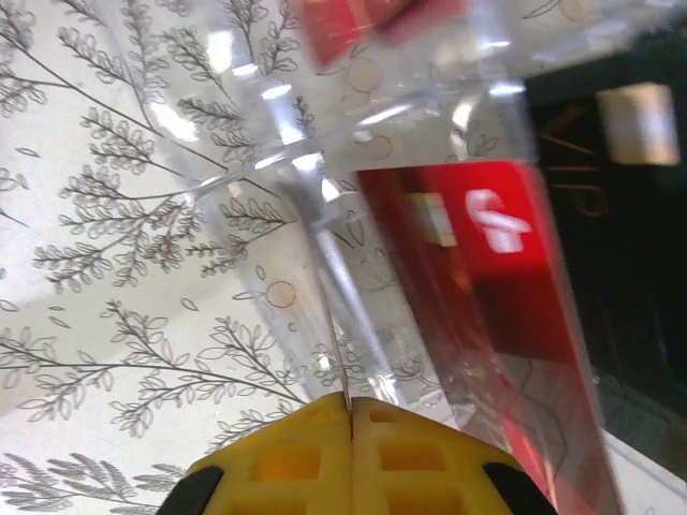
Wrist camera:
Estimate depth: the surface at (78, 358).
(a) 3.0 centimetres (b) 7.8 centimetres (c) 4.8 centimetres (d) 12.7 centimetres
d

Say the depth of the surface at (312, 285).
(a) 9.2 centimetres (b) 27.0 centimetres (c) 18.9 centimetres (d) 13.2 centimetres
d

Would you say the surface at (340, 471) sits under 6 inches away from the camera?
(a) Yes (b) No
a

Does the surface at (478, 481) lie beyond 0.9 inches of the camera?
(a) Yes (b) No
a

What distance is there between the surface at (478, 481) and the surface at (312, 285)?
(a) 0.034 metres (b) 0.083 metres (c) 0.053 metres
b

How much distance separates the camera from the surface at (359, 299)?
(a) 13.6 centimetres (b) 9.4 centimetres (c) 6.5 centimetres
a

